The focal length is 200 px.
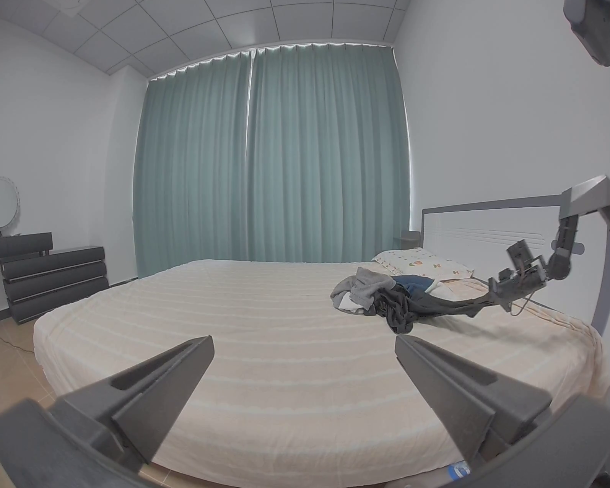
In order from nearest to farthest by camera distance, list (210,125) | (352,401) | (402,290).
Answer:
(352,401)
(402,290)
(210,125)

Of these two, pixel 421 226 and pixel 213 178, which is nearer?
pixel 421 226

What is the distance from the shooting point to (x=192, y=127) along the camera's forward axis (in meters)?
1.925

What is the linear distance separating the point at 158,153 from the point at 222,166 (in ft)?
3.280

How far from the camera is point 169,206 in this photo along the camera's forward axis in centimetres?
205.1

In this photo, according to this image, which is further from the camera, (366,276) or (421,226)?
(421,226)

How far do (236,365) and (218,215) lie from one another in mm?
1882

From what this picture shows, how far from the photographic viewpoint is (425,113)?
4.466 ft

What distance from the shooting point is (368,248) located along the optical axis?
1976 millimetres

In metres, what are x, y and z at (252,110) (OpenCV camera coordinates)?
(-0.560, -1.448, 1.853)

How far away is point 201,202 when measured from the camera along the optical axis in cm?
201.9

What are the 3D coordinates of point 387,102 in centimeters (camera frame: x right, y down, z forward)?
(89.8, -152.3, 175.5)

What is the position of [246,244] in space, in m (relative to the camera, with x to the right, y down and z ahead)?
(-0.602, 0.002, 2.006)

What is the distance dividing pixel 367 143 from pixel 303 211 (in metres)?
0.966

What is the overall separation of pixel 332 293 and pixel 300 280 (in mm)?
335

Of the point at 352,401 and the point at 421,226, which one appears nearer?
the point at 352,401

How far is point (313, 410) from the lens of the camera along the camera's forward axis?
0.296m

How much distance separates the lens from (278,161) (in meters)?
1.907

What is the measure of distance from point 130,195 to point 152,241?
27.54 inches

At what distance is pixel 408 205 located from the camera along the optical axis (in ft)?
6.178

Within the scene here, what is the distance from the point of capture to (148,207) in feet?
6.784

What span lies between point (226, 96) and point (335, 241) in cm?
205.9

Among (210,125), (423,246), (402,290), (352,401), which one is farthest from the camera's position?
(210,125)
